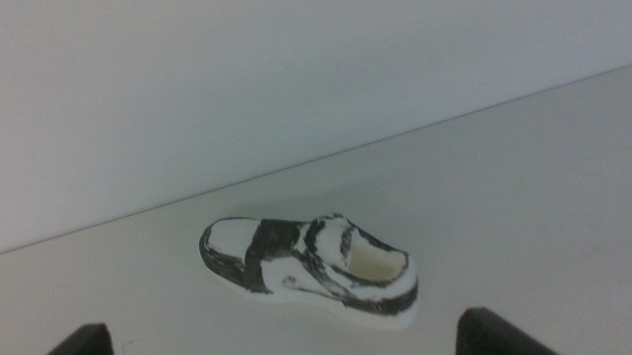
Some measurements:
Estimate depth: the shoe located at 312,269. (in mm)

399mm

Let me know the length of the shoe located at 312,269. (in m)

0.166m

